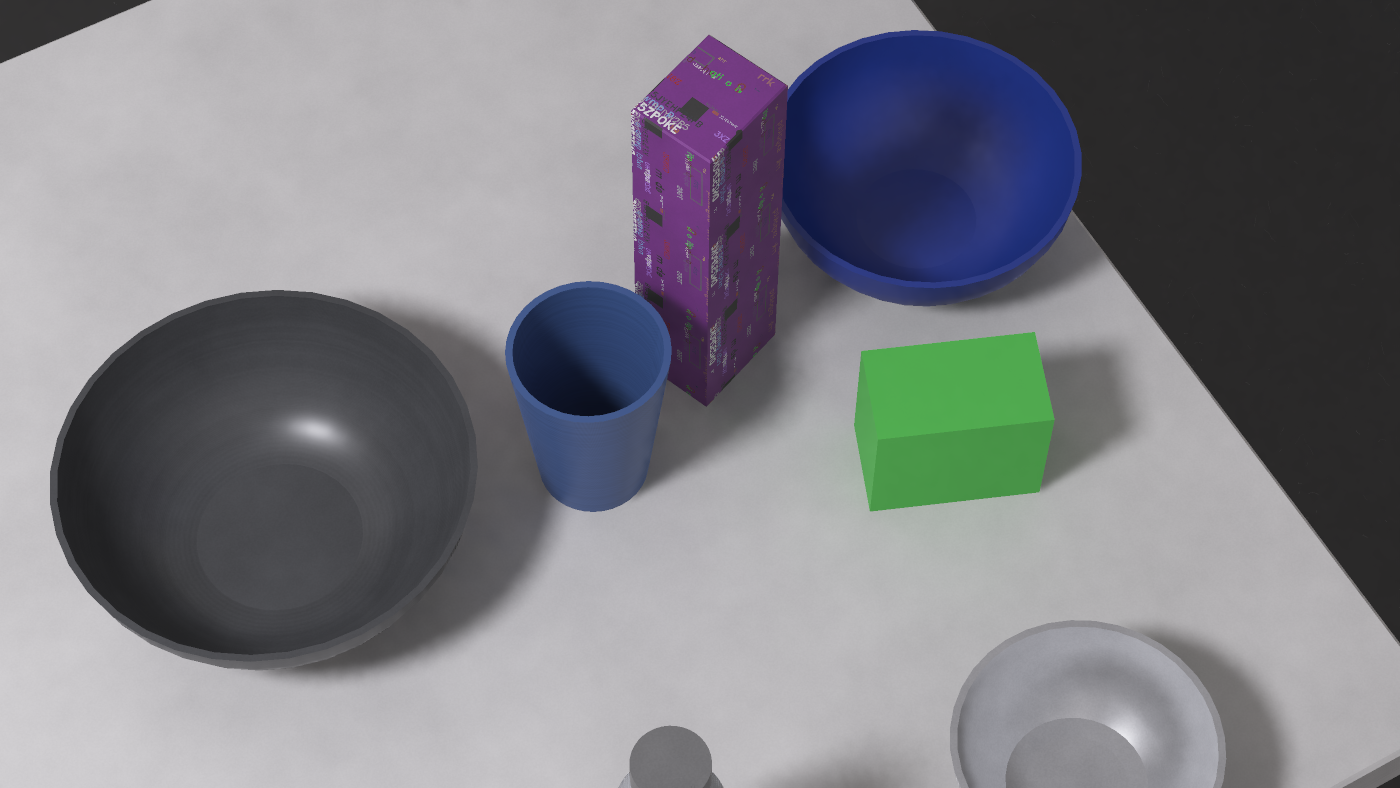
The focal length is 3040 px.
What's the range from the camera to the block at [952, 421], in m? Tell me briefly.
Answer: 1.26 m or so.
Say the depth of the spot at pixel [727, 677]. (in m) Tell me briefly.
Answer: 1.27 m.
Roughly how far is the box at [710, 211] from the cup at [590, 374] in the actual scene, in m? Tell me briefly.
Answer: I'd say 0.13 m.
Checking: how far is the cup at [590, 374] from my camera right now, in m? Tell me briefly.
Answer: 1.30 m, roughly.
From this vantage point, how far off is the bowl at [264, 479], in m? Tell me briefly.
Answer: That's 1.31 m.
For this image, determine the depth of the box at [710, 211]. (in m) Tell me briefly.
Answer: Roughly 1.20 m from the viewpoint.
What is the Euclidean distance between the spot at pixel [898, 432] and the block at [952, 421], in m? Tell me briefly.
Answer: My estimate is 0.02 m.
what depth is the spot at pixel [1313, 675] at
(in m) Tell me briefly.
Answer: Looks like 1.27 m.
